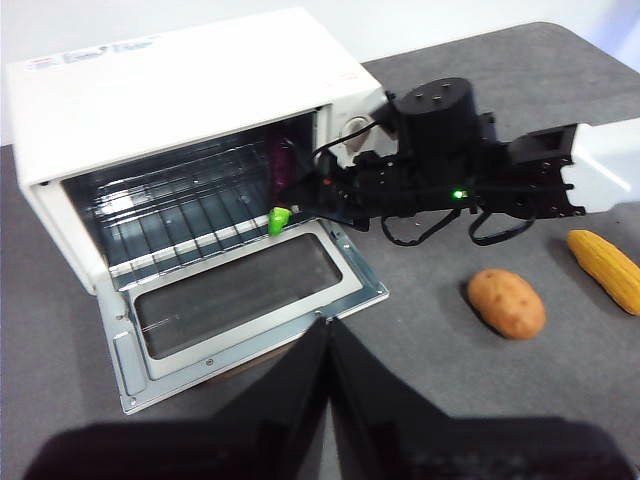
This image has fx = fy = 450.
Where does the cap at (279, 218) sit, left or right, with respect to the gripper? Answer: Left.
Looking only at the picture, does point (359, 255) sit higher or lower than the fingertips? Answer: Higher.
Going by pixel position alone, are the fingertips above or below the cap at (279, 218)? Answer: Below.
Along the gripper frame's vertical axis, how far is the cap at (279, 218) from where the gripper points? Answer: 92 mm down.
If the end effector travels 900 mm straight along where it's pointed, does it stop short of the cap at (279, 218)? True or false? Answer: False.
